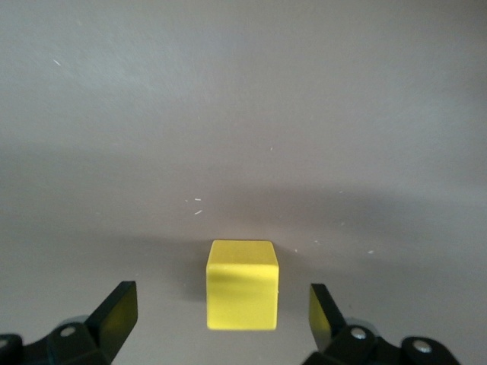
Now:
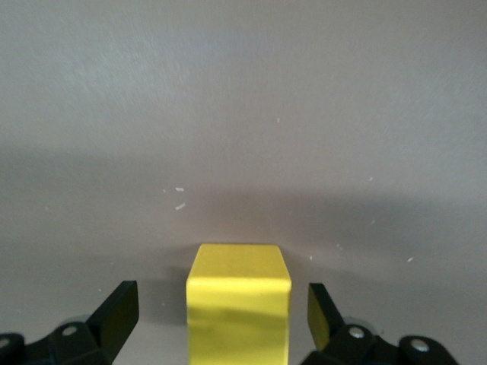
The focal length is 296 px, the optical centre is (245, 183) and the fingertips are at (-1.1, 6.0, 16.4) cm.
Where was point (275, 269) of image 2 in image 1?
[268, 258]
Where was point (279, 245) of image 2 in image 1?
[272, 241]
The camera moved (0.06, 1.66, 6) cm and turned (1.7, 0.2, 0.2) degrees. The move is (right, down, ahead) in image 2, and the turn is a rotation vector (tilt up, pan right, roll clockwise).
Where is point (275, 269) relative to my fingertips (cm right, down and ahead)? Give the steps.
Same point in image 1: (268, 258)
Lens distortion: small
Without the rotation = (268, 258) rotated by (-1.7, -0.2, -0.2) degrees = (267, 267)
Disparity in x = 267 - 275 = -8 px, too small to triangulate
Depth by eye ≈ 15.3 cm
Right of the camera = (x - centre x) · depth / focal length = (275 - 245) · 15.3 / 296 = 1.6 cm
Down from the camera = (y - centre y) · depth / focal length = (269 - 183) · 15.3 / 296 = 4.4 cm
Offset = (right, down, depth) - fingertips = (1.6, 4.4, 15.3) - (-1.1, 6.0, 16.4) = (2.7, -1.6, -1.1) cm
Between the fingers? maybe
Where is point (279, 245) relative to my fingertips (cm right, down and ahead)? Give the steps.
Same point in image 1: (272, 241)
Lens distortion: small
Without the rotation = (272, 241) rotated by (-1.7, -0.2, -0.2) degrees = (271, 250)
Disparity in x = 271 - 279 = -8 px, too small to triangulate
Depth by eye ≈ 18.6 cm
Right of the camera = (x - centre x) · depth / focal length = (279 - 245) · 18.6 / 296 = 2.1 cm
Down from the camera = (y - centre y) · depth / focal length = (245 - 183) · 18.6 / 296 = 3.9 cm
Offset = (right, down, depth) - fingertips = (2.1, 3.9, 18.6) - (-1.1, 6.0, 16.4) = (3.2, -2.1, 2.2) cm
Between the fingers? no
